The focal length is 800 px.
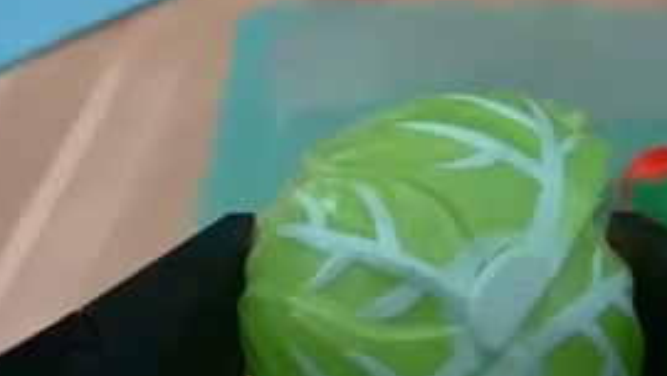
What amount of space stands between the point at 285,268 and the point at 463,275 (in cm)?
1.8

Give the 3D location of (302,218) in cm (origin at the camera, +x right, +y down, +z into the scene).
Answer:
(-0.3, 0.3, 8.3)

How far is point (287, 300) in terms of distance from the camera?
3.19 inches

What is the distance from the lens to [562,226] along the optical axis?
7.9cm

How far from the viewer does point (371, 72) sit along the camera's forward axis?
0.380 meters

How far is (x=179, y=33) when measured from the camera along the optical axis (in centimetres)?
43.4

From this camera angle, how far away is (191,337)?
0.263 feet

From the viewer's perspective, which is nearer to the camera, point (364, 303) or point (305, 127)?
point (364, 303)

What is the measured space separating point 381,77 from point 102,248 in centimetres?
15.0

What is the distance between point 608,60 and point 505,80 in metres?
0.048

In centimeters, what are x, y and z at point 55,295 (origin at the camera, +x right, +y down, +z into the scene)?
(-11.9, 4.5, 35.2)

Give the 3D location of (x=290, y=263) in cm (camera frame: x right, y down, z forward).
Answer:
(-0.4, 0.7, 8.2)

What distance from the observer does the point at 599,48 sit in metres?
0.347

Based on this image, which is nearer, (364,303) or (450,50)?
(364,303)

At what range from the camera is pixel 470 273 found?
0.076 metres

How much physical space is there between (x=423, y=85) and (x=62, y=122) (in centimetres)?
18.3

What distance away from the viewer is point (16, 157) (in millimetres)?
398

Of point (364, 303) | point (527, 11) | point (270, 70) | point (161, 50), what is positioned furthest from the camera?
point (161, 50)

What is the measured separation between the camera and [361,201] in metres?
0.080

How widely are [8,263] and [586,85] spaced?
0.274 meters

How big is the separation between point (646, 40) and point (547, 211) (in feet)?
0.960

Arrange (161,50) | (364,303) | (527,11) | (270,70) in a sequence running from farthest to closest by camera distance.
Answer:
(161,50) → (270,70) → (527,11) → (364,303)

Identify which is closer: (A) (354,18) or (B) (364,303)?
(B) (364,303)
